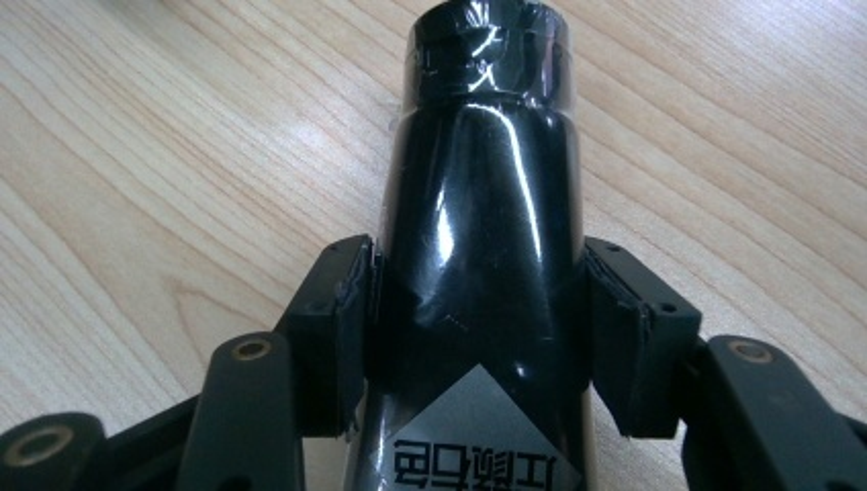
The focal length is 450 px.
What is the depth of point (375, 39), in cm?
13.1
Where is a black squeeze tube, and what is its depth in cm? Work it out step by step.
Pixel: (479, 244)
Edge pixels: (378, 244), (583, 248)
Size in pixels = sqrt((583 - 378)**2 + (248 - 244)**2) = 205 px
Physical size ~ 3.8 cm
Distance from the camera = focal length * physical size / size in pixels = 450 * 3.8 / 205 = 8.3 cm
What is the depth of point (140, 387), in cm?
10.7
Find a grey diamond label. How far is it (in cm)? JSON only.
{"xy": [471, 444], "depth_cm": 7.0}
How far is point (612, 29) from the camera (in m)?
0.131
